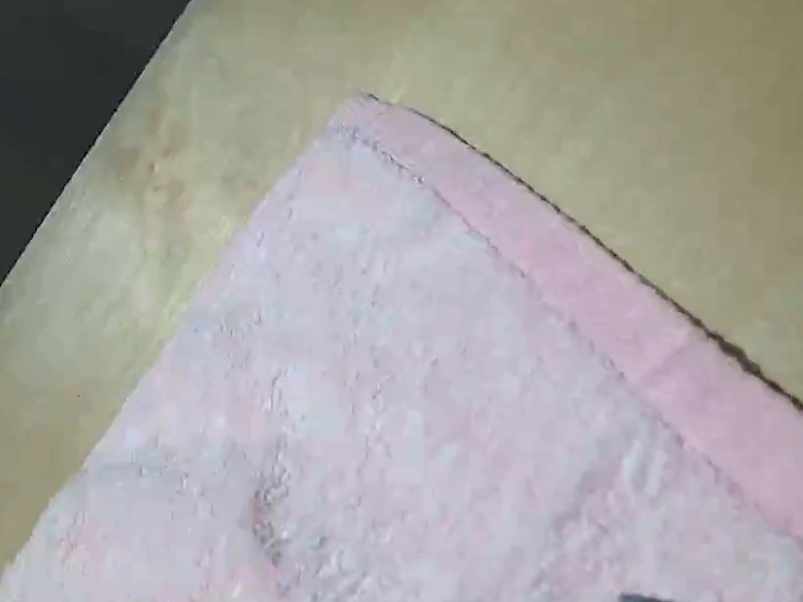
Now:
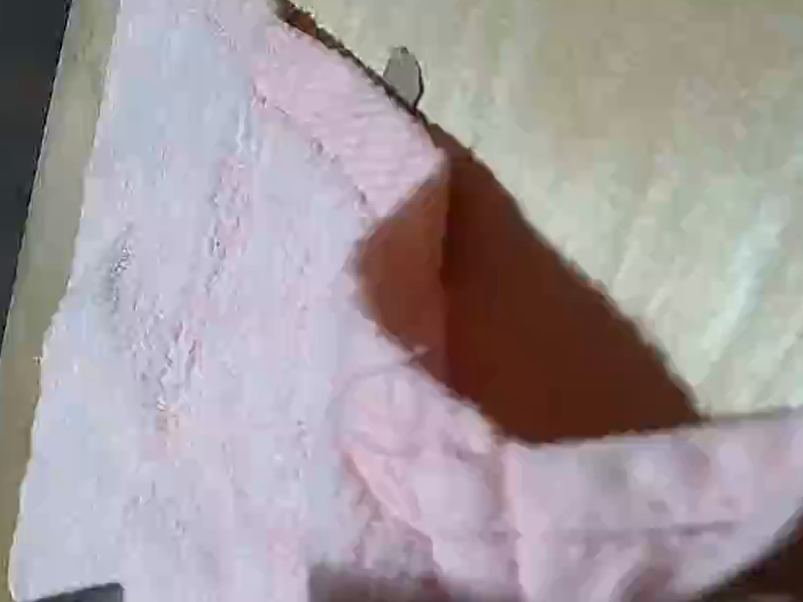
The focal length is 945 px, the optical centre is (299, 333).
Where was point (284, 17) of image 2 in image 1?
[687, 330]
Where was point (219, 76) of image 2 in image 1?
[540, 353]
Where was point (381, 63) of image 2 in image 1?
out of view
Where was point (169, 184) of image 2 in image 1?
[401, 441]
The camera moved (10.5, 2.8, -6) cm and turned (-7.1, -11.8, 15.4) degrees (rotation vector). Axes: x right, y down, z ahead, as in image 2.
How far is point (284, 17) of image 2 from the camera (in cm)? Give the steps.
In image 1: (687, 330)
Lens distortion: small
Without the rotation = (687, 330) rotated by (7.1, 11.8, -15.4) degrees = (912, 60)
Disparity in x = 912 - 284 = 628 px
Pixels from centre = 912 - 299 = 613 px
Depth = (focal length * move right - pixels from centre * move ahead) / disparity = (945 * 10.5 - 613 * (-6)) / 628 = (9922.5 - (-3678)) / 628 = 13600.5 / 628 = 21.7 cm
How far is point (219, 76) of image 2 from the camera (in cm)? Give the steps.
In image 1: (540, 353)
Lens distortion: small
Without the rotation = (540, 353) rotated by (7.1, 11.8, -15.4) degrees = (743, 135)
Disparity in x = 743 - 219 = 524 px
Pixels from centre = 743 - 299 = 444 px
Depth = (focal length * move right - pixels from centre * move ahead) / disparity = (945 * 10.5 - 444 * (-6)) / 524 = (9922.5 - (-2664)) / 524 = 12586.5 / 524 = 24.0 cm
